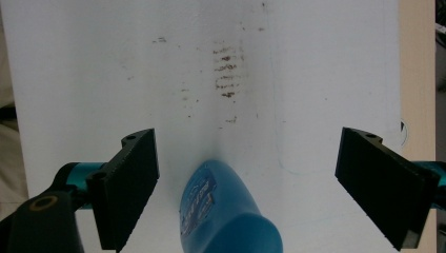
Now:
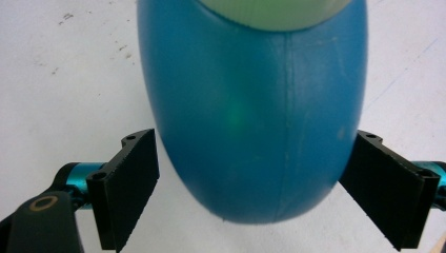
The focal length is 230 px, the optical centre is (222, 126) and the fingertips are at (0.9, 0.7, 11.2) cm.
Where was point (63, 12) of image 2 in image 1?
[161, 34]
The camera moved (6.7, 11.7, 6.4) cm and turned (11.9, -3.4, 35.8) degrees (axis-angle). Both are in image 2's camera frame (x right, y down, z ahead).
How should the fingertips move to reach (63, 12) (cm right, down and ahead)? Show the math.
In image 1: (161, 34)
Lens distortion: small
Without the rotation = (161, 34) rotated by (-11.9, 3.4, -35.8) degrees = (151, 129)
Parallax in y = 129 - 12 = 117 px
Pixels from centre = 129 - 126 = 3 px
Depth = (focal length × move down - pixels from centre × move ahead) / parallax = (230 × 11.7 - 3 × 6.4) / 117 = (2691 - 19.2) / 117 = 2671.8 / 117 = 22.8 cm
Right of the camera ≈ -16.0 cm
Down from the camera ≈ -11.4 cm
From the fingertips = (right, down, depth) - fingertips = (-16.0, -11.4, 22.8) - (0.9, 0.7, 11.2) = (-16.9, -12.1, 11.6) cm
If I closed now, would that point be between the fingertips? no
